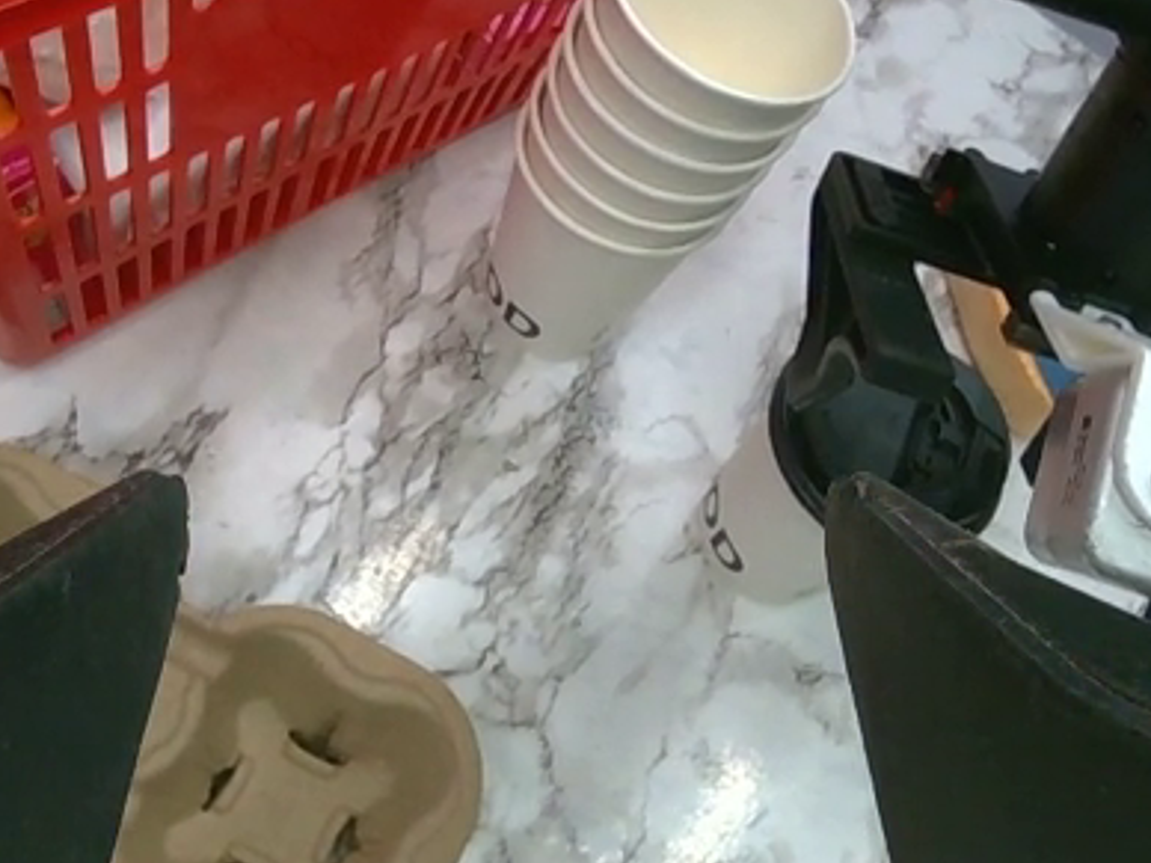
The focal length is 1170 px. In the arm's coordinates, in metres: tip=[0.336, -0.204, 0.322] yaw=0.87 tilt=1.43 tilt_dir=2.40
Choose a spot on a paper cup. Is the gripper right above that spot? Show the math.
Paper cup: pixel (559, 283)
Spot straight below the gripper: (305, 845)
Error right in the image ~ 0.073 m
Error up in the image ~ 0.202 m
Image right, in the arm's axes = (cos(yaw), sin(yaw)) = (cos(0.87), sin(0.87)) = (0.645, 0.764)
Image up, in the arm's axes = (-sin(yaw), cos(yaw)) = (-0.764, 0.645)
Move = error right * image right + error up * image up = 0.073 * (0.645, 0.764) + 0.202 * (-0.764, 0.645) = (-0.107, 0.186) m
Target = tip + move = (0.336, -0.204) + (-0.107, 0.186) = (0.229, -0.018) m
Length of the move = sqrt((-0.107)**2 + 0.186**2) = 0.215 m
Lined up (within 0.02 m)? 0.215 >= 0.02, so no
